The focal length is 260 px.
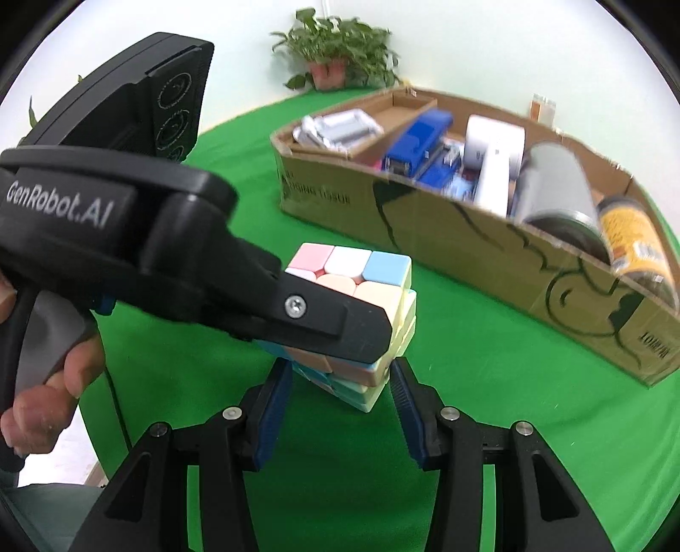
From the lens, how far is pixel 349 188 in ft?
0.561

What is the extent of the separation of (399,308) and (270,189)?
0.811 feet

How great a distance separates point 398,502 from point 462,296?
5.35 inches

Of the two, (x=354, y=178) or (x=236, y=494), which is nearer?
(x=236, y=494)

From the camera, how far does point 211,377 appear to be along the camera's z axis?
0.493 feet

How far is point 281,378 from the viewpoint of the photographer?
3.77 inches

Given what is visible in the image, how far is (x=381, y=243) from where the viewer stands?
194 millimetres

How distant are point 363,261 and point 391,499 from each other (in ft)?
0.394

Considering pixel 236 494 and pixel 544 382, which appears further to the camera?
pixel 544 382

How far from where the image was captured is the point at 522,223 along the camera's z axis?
0.377ft

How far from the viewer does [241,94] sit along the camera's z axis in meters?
0.641

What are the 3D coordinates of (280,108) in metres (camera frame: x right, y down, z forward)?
(-0.179, -0.565, 0.633)

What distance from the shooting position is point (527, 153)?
0.532 feet

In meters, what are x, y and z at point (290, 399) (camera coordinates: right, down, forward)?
(-0.028, 0.060, 0.141)

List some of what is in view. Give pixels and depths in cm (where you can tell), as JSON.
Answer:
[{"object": "yellow-labelled jar", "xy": [633, 238]}, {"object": "cube", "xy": [370, 272], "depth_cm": 11.0}, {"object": "silver can", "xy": [553, 187], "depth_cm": 11.5}, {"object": "blue stapler", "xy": [417, 140], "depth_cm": 18.2}, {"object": "potted plant", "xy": [336, 51]}, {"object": "cardboard box", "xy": [468, 238], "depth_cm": 14.2}]

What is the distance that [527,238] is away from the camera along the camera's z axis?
115 millimetres

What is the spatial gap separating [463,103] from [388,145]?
0.763ft

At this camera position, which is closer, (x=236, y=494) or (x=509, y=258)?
(x=236, y=494)
